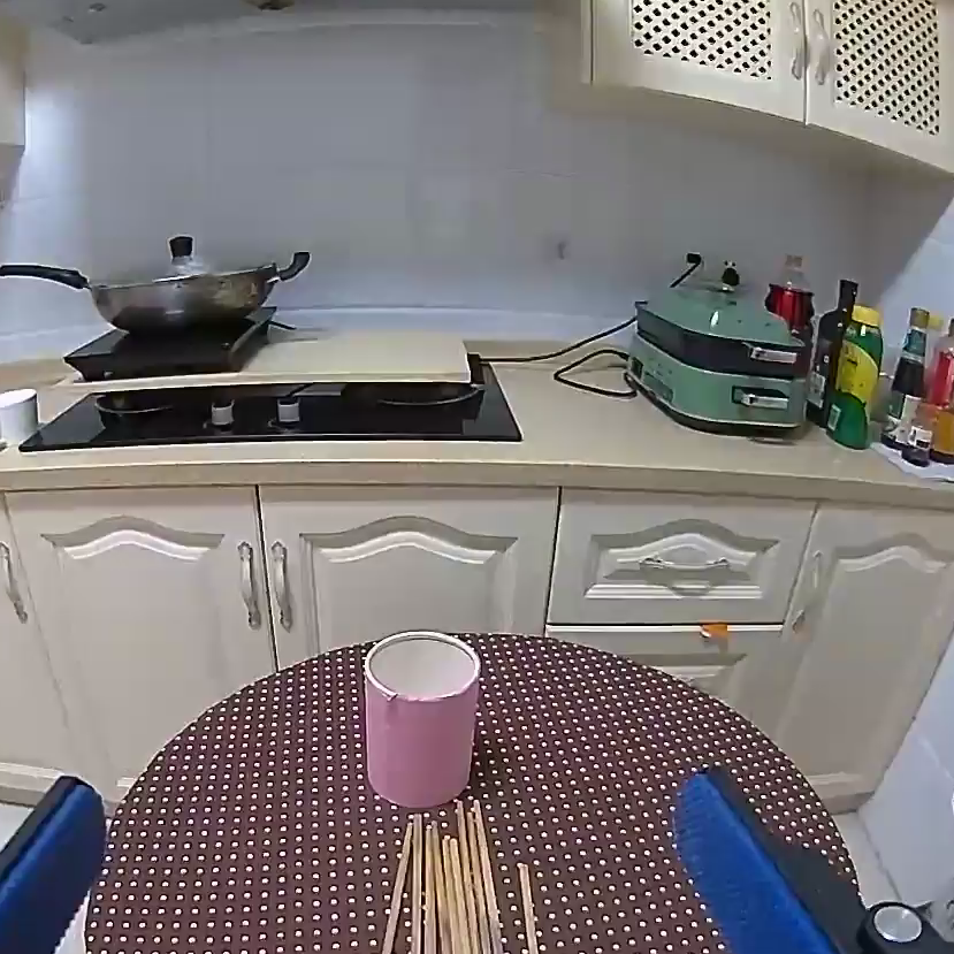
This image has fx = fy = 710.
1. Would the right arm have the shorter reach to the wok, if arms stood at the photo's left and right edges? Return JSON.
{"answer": "no"}
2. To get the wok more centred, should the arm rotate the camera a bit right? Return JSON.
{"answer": "no"}
